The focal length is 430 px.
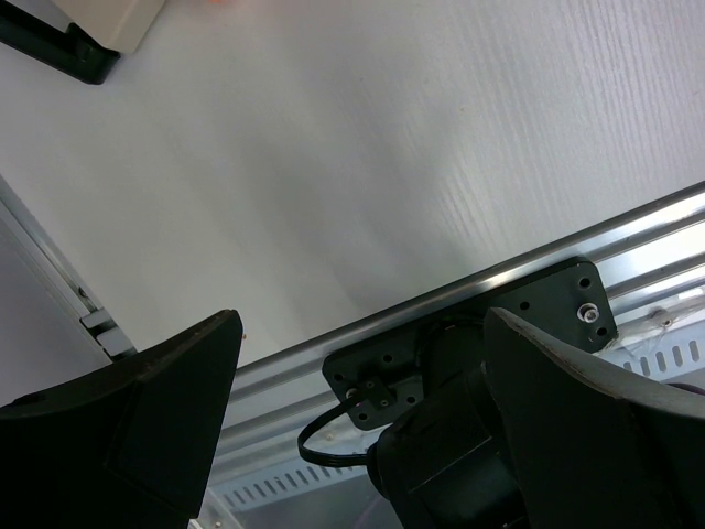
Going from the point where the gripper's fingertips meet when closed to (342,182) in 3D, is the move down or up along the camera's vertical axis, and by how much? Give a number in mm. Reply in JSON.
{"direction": "up", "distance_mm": 71}

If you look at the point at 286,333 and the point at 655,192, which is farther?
the point at 286,333

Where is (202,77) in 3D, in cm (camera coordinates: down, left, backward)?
(-11.0, 9.2, -25.1)

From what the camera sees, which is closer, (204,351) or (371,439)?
(204,351)

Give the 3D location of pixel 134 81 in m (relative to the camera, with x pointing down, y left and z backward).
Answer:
(-0.110, 0.133, -0.255)

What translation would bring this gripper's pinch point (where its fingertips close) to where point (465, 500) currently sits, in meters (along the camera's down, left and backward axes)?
(0.078, -0.043, -0.026)

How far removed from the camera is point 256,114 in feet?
0.845

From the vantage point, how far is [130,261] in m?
0.303

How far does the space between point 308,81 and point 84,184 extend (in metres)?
0.166

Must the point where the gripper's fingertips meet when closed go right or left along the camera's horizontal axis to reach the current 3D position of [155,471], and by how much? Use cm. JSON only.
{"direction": "left", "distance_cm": 4.4}

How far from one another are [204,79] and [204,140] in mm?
35

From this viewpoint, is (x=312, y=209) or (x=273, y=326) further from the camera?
(x=273, y=326)

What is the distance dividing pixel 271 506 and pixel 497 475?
0.943 feet

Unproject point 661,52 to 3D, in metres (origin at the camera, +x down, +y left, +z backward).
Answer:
(-0.116, -0.165, -0.232)

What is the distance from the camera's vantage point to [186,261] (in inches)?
11.81

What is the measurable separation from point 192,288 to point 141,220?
0.187 ft

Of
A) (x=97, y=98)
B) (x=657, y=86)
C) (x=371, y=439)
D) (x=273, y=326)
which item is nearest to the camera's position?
(x=657, y=86)

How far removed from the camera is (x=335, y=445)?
35.2 centimetres

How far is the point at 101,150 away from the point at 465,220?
0.777ft

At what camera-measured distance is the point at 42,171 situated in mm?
280

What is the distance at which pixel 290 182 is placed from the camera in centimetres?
27.3

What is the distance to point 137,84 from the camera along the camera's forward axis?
255 mm

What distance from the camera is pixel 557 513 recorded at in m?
0.094

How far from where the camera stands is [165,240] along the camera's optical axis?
0.295m

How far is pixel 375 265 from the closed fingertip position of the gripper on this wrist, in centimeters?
14.4

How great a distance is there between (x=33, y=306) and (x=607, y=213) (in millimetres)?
431

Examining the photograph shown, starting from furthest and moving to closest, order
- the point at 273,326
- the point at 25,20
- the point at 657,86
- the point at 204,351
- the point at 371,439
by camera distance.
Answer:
the point at 371,439
the point at 273,326
the point at 657,86
the point at 25,20
the point at 204,351
